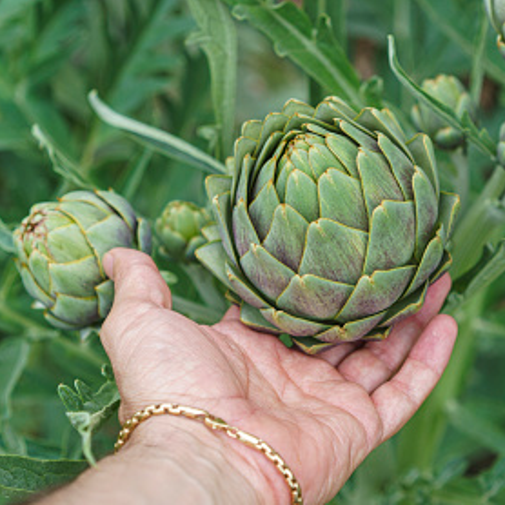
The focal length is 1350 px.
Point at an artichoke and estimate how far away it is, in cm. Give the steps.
Pixel: (327, 224)
Opposite edges: (251, 326), (400, 128)
Apparent size = √((400 − 251)² + (326 − 128)²) = 248 px
True size ≈ 10.7 cm
Distance = focal length × true size ÷ apparent size = 1350 × 10.7 ÷ 248 = 58.2 cm
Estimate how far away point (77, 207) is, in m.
0.630
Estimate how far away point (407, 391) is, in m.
0.632
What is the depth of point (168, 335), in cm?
59.4
